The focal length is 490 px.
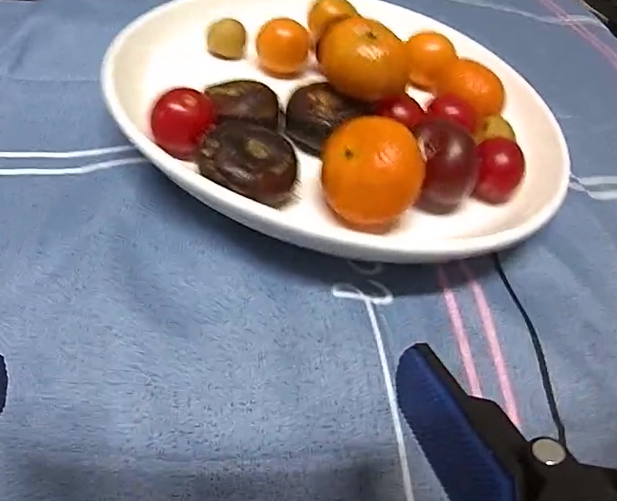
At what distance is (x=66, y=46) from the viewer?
0.923ft

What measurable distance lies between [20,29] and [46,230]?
210mm

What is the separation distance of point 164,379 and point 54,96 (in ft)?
0.625

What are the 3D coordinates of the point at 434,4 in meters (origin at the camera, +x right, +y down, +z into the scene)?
(0.141, -0.245, 0.442)

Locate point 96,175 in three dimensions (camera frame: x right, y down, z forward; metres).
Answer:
(-0.097, -0.034, 0.206)

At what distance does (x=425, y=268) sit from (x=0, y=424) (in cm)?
17.6

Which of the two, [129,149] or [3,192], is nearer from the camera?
[3,192]

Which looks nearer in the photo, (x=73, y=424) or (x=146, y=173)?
(x=73, y=424)

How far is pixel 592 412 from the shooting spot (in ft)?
0.563

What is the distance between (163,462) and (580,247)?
0.225 meters

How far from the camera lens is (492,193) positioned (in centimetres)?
22.1

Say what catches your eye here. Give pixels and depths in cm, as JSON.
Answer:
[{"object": "white oval plate", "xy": [534, 219], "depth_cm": 18.9}]

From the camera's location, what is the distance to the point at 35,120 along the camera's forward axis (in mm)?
225

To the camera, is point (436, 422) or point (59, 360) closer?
point (436, 422)

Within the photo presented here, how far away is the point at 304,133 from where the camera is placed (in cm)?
22.2

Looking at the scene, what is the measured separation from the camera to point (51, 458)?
125 mm

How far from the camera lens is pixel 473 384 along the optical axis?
174 millimetres

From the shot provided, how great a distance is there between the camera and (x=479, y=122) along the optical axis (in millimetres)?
241
